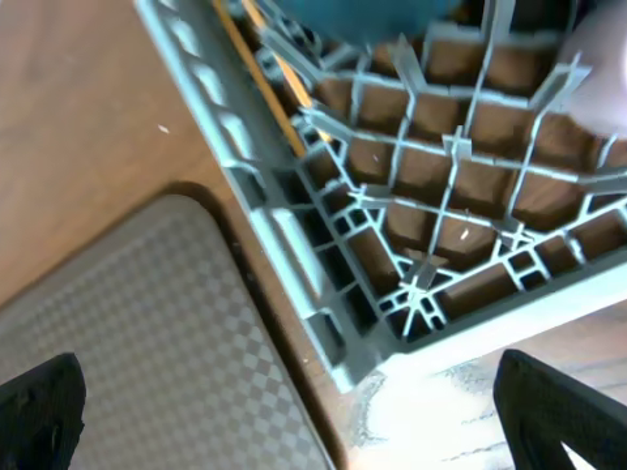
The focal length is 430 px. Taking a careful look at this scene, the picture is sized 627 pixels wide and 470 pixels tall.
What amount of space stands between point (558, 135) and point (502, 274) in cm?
9.4

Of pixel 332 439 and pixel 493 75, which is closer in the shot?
pixel 493 75

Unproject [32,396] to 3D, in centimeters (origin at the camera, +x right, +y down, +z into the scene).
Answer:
(-5.2, 3.0, 7.4)

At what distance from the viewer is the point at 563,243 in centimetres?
27.3

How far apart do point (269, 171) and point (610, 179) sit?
19.2cm

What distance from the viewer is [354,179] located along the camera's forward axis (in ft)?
1.038

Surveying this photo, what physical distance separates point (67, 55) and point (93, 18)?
0.047 m

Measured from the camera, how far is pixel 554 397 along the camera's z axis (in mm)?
78

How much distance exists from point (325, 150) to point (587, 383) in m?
0.229

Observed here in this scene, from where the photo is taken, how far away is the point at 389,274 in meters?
0.311

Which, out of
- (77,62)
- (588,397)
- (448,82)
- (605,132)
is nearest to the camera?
(588,397)

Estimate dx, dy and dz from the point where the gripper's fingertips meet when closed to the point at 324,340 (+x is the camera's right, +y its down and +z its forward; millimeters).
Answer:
(14, 23, 139)

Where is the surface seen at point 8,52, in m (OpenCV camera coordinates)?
(-0.331, -0.198, 0.430)

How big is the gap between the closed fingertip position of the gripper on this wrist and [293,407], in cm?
27.2

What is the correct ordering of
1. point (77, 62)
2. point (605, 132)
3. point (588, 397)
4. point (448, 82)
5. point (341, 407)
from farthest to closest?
point (77, 62) > point (341, 407) > point (448, 82) > point (605, 132) > point (588, 397)

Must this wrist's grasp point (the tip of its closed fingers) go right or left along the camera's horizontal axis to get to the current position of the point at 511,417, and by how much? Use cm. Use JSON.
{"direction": "right", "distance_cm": 4.9}

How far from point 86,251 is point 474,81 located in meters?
0.371

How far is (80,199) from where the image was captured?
409 millimetres

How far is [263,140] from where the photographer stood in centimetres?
28.8

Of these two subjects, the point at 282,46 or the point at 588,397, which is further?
the point at 282,46

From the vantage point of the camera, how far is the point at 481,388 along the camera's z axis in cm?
30.4

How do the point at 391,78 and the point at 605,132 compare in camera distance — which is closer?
the point at 605,132

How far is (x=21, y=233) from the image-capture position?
441mm

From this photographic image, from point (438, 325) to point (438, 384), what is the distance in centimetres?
4.9

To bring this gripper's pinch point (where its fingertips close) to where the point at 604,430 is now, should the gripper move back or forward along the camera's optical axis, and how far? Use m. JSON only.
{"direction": "back", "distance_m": 0.028}

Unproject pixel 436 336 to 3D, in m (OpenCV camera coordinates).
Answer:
(0.080, 0.066, 0.284)

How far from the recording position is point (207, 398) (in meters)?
0.372
